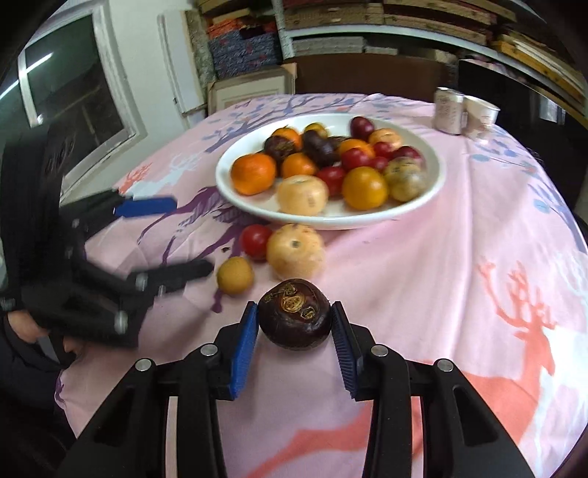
Between the dark purple fruit @ [295, 313] and the spot at pixel [376, 369], the more distant from the lens is the dark purple fruit @ [295, 313].
Comparing the pink tabletop @ [423, 257] with the spot at pixel [311, 160], the object at greater depth is the spot at pixel [311, 160].
From the dark purple fruit @ [295, 313] to the pink tabletop @ [423, 257] it is 115 millimeters.
The distance from the camera to the spot at pixel [259, 305] comes out to 119 millimeters.
The segment joining the spot at pixel [238, 60] and the spot at pixel [258, 350] has a length of 1705 millimeters.
The vector from the spot at pixel [259, 305] to the spot at pixel [311, 160] has a length of 152 millimeters.
